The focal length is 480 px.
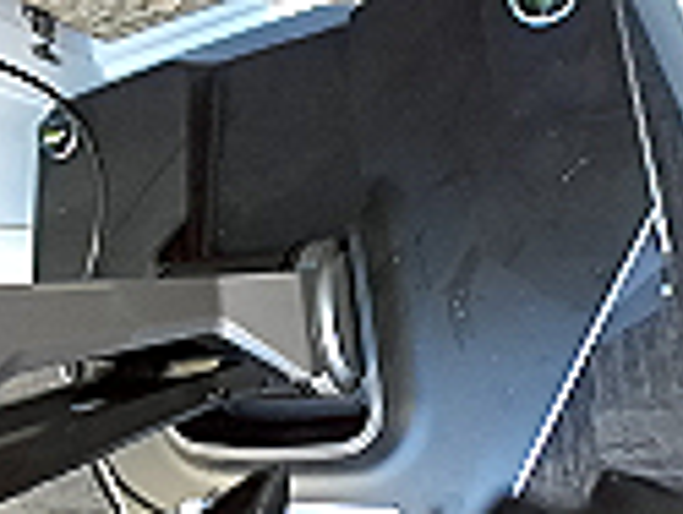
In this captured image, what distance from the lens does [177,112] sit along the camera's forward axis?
53.3cm

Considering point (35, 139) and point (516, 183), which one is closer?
point (516, 183)

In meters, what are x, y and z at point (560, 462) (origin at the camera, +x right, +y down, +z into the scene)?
(0.299, 0.280, 0.637)

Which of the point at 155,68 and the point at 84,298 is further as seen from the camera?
the point at 155,68

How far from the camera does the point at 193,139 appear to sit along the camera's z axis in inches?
20.78

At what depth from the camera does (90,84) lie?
2.631ft

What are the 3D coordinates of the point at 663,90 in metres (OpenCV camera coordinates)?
(0.404, -0.209, 0.581)

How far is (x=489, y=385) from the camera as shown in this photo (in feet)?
1.222

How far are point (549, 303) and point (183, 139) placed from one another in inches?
15.86

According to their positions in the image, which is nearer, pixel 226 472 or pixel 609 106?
pixel 609 106

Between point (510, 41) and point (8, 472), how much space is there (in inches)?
17.21

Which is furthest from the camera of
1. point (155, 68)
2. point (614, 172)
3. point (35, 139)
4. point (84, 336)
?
point (35, 139)

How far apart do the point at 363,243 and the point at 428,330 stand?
91 millimetres

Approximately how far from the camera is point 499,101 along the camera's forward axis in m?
0.401

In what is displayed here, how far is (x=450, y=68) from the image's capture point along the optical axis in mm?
422

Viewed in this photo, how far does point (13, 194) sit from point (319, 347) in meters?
0.560

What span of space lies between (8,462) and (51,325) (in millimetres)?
48

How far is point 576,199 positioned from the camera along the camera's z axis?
1.207ft

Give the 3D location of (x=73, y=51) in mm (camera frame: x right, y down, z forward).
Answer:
(-434, -333, 792)

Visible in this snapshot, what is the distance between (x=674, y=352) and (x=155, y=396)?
2.065ft

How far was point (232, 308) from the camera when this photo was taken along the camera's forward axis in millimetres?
275

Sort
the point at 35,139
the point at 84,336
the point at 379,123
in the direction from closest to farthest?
the point at 84,336
the point at 379,123
the point at 35,139

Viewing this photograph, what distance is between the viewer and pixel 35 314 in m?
0.172
